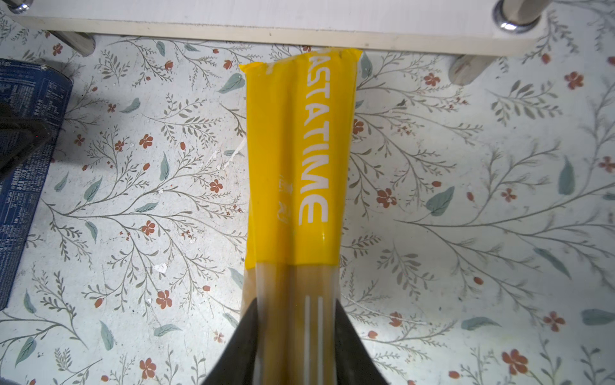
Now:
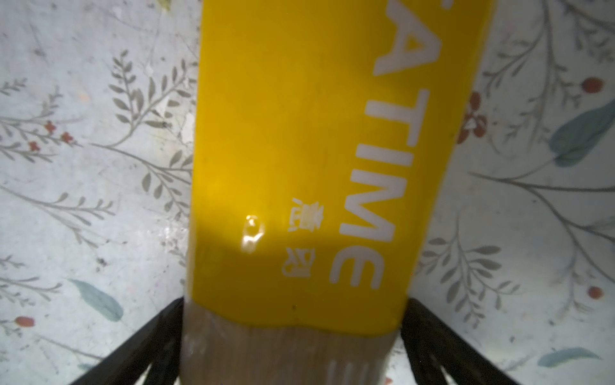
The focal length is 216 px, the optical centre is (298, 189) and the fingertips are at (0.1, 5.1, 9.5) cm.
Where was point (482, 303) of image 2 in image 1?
[417, 285]
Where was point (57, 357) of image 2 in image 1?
[215, 308]
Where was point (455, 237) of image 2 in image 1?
[394, 249]
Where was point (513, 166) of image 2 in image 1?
[412, 216]
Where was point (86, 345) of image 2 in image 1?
[228, 302]
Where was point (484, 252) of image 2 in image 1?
[410, 257]
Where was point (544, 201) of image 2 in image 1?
[432, 232]
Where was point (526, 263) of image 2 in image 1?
[433, 262]
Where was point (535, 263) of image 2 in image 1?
[438, 263]
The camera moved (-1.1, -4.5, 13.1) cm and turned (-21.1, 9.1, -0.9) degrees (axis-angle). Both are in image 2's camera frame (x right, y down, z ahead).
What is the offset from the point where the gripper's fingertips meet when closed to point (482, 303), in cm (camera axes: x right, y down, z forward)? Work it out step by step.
Match in image 1: (417, 285)
Lens distortion: small
With the camera's turn undone = (417, 285) rotated by (21.1, -9.1, 0.9) degrees = (367, 198)
Disparity in x = 367 - 482 = -115 px
Pixels from centre = 367 - 298 = 69 px
Depth = (focal length * move right - pixels from centre * move ahead) / disparity = (216 * (-1.1) - 69 * 13.1) / (-115) = (-237.6 - 903.9) / (-115) = -1141.5 / (-115) = 9.9 cm
Right of the camera ≈ 8.5 cm
Down from the camera ≈ 4.9 cm
From the fingertips = (right, down, depth) - fingertips = (8.5, 4.9, 9.9) - (0.1, 5.1, 9.5) = (8.4, -0.2, 0.4) cm
Between the fingers? no
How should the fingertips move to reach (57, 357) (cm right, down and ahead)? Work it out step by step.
Match in image 1: (215, 308)
Lens distortion: small
With the camera's turn undone = (215, 308) rotated by (21.1, -9.1, 0.9) degrees = (184, 222)
Disparity in y = 222 - 357 = -135 px
Pixels from centre = 222 - 189 = 33 px
Depth = (focal length * move down - pixels from centre * move ahead) / disparity = (216 * (-4.5) - 33 * 13.1) / (-135) = (-972 - 432.3) / (-135) = -1404.3 / (-135) = 10.4 cm
Right of the camera ≈ -11.6 cm
Down from the camera ≈ 7.6 cm
From the fingertips = (right, down, depth) - fingertips = (-11.6, 7.6, 10.4) - (0.1, 5.1, 9.5) = (-11.7, 2.5, 0.9) cm
Between the fingers? no
